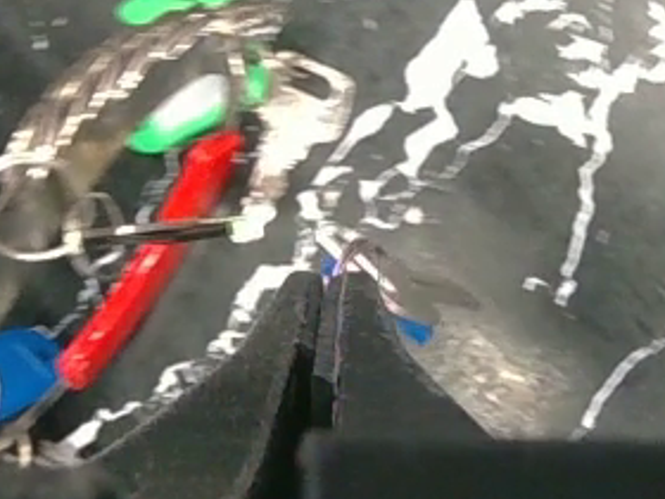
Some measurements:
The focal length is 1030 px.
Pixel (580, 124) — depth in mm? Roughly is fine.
The estimated depth of pixel (580, 124) from the camera is 253 millimetres.

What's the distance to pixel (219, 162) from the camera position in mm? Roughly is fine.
Pixel (219, 162) is at a depth of 271 millimetres.

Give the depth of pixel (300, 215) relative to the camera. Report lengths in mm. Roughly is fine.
Along the camera's viewing axis, pixel (300, 215) is 277 millimetres out.

